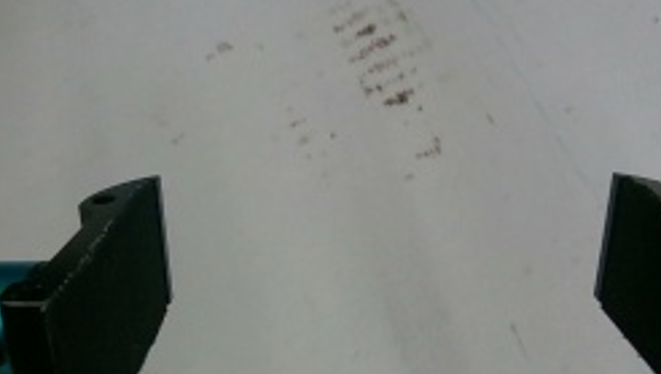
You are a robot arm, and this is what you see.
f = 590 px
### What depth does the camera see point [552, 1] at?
0.317 m.

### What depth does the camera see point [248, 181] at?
0.300 m.

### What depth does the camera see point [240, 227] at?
0.292 m.

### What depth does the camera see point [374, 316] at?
0.272 m.

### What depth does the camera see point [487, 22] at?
0.316 m.

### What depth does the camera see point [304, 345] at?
0.271 m.

